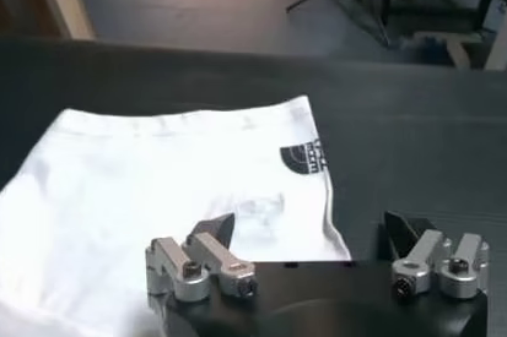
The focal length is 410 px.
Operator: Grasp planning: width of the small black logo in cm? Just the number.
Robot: 2.6
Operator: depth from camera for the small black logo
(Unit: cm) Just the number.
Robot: 25.6
